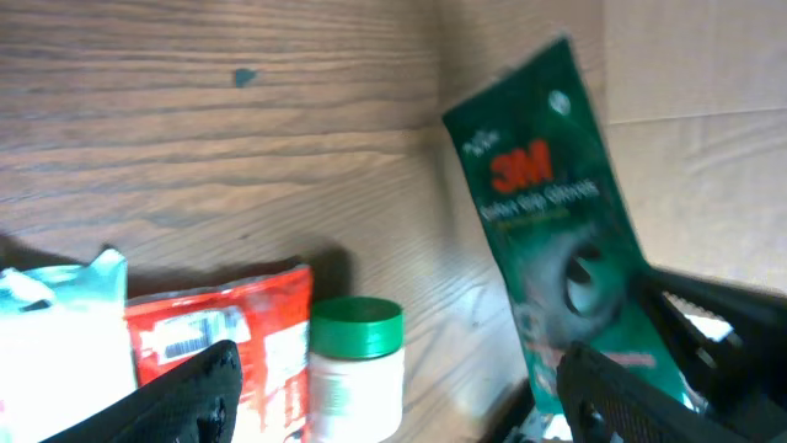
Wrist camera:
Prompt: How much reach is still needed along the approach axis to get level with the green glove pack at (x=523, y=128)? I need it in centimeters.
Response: 23.6 cm

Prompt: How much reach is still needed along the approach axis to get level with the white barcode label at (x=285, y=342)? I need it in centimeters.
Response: 11.2 cm

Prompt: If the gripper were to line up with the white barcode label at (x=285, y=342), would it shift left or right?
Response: Left

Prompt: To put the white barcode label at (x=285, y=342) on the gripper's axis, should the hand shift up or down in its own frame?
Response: Down

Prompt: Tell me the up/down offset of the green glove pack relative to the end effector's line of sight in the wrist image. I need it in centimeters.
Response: 0.2 cm up

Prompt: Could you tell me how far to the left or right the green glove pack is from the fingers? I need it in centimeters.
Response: 9.7 cm right

